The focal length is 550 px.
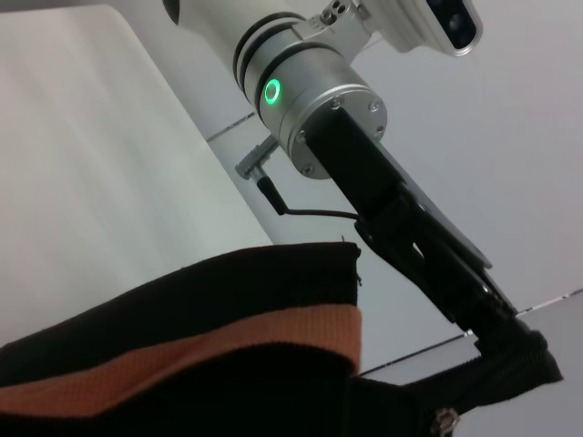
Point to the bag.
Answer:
(183, 310)

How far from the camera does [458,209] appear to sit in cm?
67.7

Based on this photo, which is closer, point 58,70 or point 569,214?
point 58,70

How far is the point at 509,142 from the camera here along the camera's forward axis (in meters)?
0.637

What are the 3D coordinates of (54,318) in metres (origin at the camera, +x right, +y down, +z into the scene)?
(-0.151, 0.061, 0.345)

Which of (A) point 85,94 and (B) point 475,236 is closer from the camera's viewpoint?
(A) point 85,94

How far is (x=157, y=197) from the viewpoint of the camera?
0.514 m

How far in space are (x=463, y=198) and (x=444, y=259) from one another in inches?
19.52

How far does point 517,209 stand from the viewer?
0.665 metres

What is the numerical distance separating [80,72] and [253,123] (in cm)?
23.1

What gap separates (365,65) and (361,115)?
0.391 metres

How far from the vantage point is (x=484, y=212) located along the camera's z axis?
0.673m

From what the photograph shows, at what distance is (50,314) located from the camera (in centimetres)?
34.5

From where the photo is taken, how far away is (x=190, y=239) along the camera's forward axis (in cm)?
53.3

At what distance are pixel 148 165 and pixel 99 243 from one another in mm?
134

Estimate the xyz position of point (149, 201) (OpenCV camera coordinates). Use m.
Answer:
(-0.133, -0.016, 0.500)

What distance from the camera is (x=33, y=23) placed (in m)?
0.464

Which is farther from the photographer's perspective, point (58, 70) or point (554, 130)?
point (554, 130)
